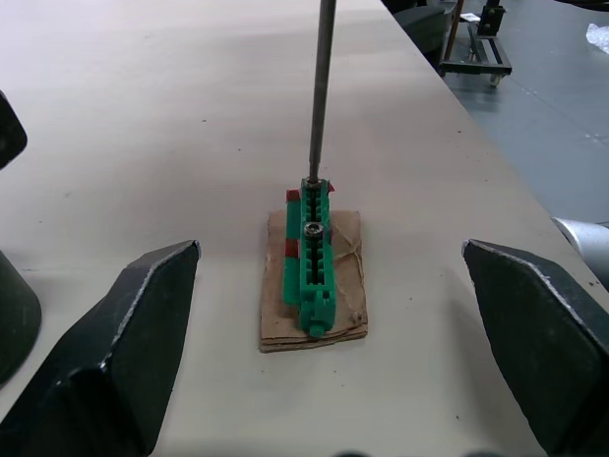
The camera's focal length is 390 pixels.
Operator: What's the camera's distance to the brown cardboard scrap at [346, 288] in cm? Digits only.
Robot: 10.4
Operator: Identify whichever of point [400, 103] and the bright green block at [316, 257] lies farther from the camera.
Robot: point [400, 103]
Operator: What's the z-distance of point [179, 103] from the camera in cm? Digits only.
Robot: 20.2
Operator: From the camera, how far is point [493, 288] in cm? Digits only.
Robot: 8.6
